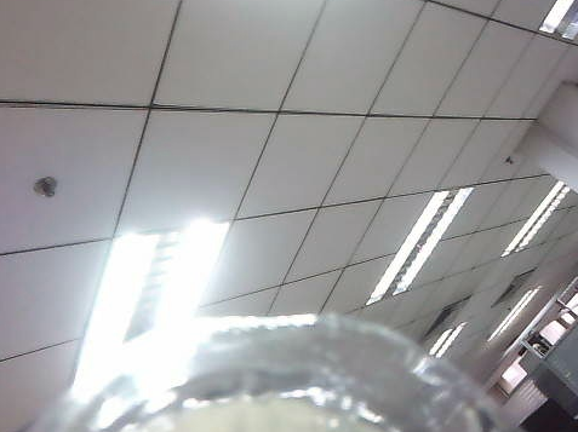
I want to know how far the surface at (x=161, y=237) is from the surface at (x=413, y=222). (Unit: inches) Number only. 71.0
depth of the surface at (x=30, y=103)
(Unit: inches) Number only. 60.7
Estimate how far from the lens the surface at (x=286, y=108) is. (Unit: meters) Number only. 2.133
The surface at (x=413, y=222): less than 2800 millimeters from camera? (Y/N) N
